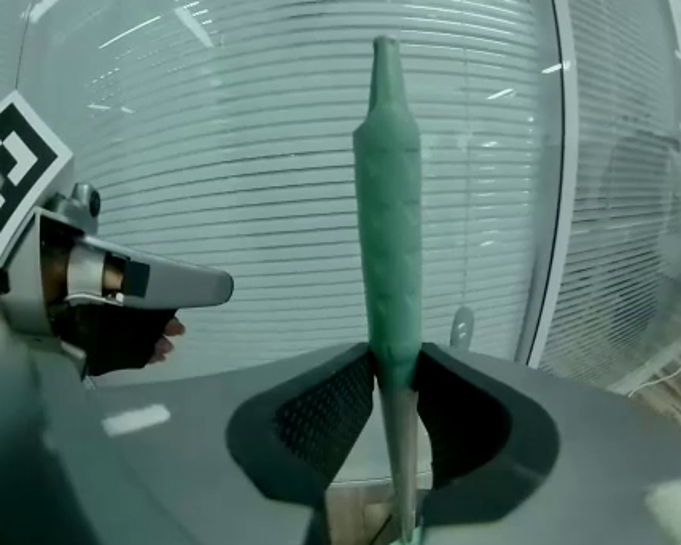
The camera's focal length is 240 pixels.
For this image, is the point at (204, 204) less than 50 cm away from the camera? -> yes
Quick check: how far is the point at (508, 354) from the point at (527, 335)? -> 72 mm
